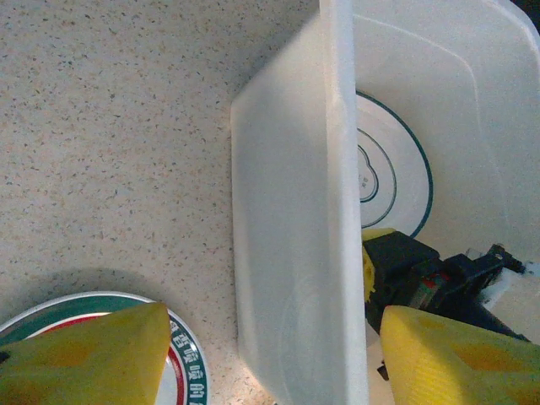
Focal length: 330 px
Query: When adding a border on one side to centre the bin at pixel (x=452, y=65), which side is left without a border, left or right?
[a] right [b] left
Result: [b] left
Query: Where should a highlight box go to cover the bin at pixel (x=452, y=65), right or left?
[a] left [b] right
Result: [b] right
